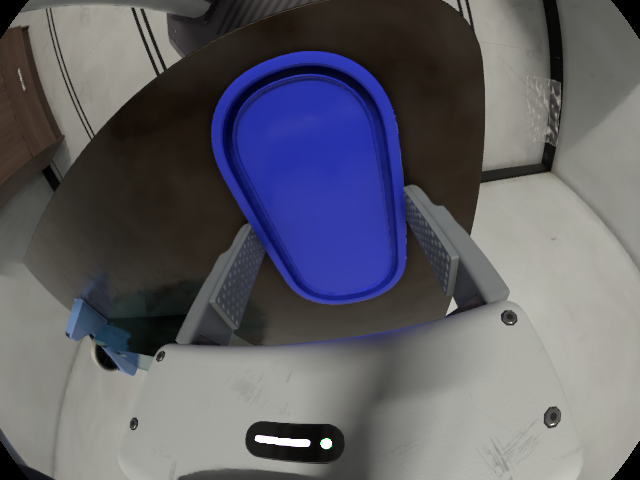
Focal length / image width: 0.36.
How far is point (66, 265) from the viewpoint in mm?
193

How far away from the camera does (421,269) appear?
0.19 m

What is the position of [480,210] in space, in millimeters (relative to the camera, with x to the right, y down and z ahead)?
(633, -116, 738)

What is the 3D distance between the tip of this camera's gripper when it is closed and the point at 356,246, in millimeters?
29

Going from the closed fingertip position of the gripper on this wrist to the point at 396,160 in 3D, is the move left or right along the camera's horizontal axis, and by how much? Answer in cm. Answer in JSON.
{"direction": "right", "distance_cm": 3.3}

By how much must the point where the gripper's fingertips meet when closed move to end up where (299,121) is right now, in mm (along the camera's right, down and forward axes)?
(-16, -43, -46)

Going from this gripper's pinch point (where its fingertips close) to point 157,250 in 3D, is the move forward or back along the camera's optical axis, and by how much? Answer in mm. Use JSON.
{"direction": "forward", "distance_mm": 22}

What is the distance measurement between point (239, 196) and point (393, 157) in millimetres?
87

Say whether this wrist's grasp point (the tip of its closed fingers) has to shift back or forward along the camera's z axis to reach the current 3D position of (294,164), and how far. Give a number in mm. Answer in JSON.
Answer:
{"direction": "back", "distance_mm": 30}

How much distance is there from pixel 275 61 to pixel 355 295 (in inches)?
7.19

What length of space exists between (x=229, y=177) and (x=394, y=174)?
0.292 feet

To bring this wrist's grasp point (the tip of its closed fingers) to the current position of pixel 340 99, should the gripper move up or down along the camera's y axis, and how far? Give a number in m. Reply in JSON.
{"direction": "up", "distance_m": 0.051}

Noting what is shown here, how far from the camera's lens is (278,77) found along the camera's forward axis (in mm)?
85

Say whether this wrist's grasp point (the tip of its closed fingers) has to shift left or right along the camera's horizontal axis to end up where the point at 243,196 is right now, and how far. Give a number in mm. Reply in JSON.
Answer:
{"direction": "left", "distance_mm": 50}

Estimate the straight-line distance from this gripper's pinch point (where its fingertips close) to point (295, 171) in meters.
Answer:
0.04

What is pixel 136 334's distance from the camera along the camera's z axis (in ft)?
0.82

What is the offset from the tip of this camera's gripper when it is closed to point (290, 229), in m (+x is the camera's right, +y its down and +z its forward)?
(-0.025, 0.007, 0.001)

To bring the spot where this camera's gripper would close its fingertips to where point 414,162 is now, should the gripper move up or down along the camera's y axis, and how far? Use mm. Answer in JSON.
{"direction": "up", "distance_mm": 31}

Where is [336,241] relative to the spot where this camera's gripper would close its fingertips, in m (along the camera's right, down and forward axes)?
(0.005, 0.015, 0.008)

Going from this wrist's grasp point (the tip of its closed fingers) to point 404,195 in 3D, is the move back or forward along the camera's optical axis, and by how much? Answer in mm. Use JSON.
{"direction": "back", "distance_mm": 21}
